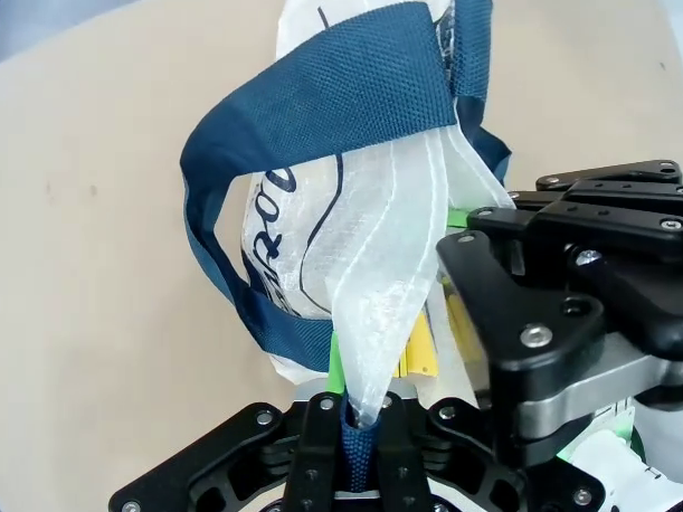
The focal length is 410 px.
What distance separates the spot at (187,67) from the camera? Answer in a sentence.
=> The photo places the spot at (187,67) at a depth of 34.2cm.
Please determine how far apart the spot at (501,57) and the spot at (599,452) are. Answer in a sentence.
=> In the real scene, the spot at (501,57) and the spot at (599,452) are separated by 68.7cm, point to point.
Quick check: how far is the spot at (187,67) from the spot at (148,493)? Answer in a sentence.
=> The estimated distance from the spot at (148,493) to the spot at (187,67) is 37.1cm.
So how far is the spot at (337,41) from the spot at (92,410)? Answer in a sentence.
=> Measured in 3D, the distance from the spot at (337,41) to the spot at (92,410) is 44.1cm.
Range to the spot at (337,41)? Answer in a sentence.
=> Along the camera's viewing axis, the spot at (337,41) is 10.0cm out.
i need the depth for the spot at (92,410)
Tell me briefly.
=> The spot at (92,410) appears at a camera distance of 36.3cm.
Is it more than 5cm from the camera to the spot at (394,324)?
=> yes
